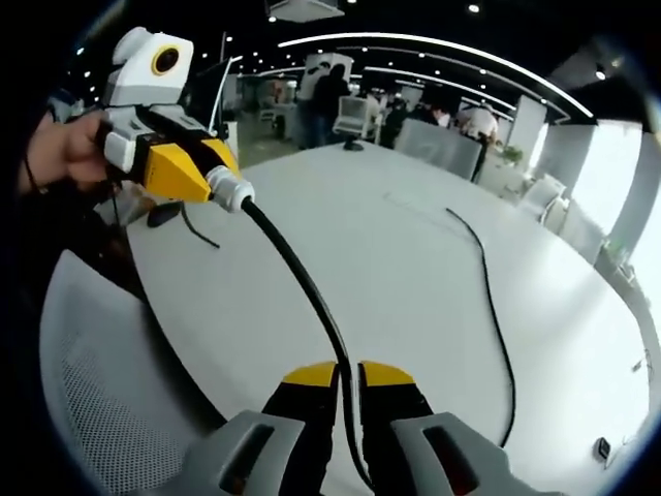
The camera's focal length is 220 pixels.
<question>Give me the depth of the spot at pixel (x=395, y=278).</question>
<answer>About 35.2 centimetres.</answer>
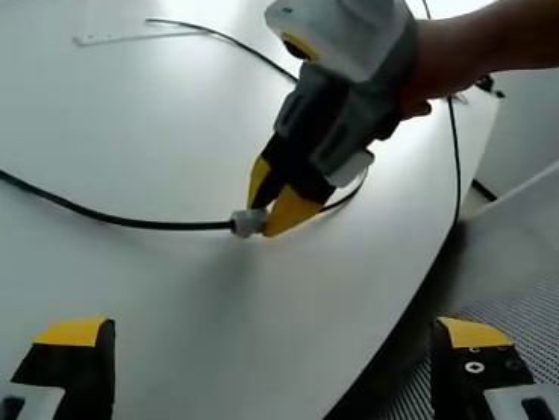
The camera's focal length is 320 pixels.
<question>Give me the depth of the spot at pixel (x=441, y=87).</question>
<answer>About 19.0 centimetres.</answer>
